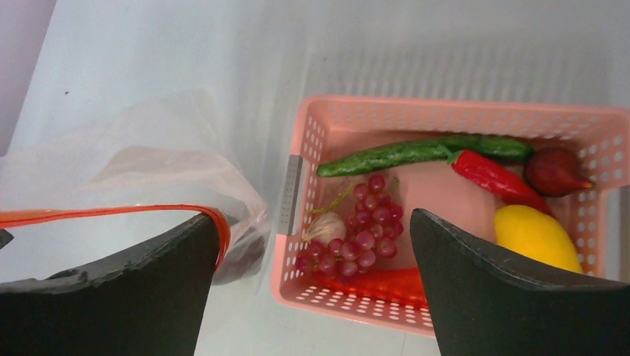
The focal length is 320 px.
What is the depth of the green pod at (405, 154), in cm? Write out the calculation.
Real size ~ 20.7 cm
Edge pixels: (327, 161), (527, 144)
Size in pixels = sqrt((527 - 327)**2 + (161 - 144)**2) = 201 px
Depth = focal length * real size / size in pixels = 320 * 20.7 / 201 = 33.0 cm
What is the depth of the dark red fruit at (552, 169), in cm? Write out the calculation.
Real size ~ 4.8 cm
Edge pixels: (540, 149), (567, 194)
Size in pixels = sqrt((567 - 540)**2 + (194 - 149)**2) = 52 px
Depth = focal length * real size / size in pixels = 320 * 4.8 / 52 = 29.5 cm
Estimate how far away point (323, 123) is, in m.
0.37
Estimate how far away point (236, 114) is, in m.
0.44
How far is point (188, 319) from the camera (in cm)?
11.1
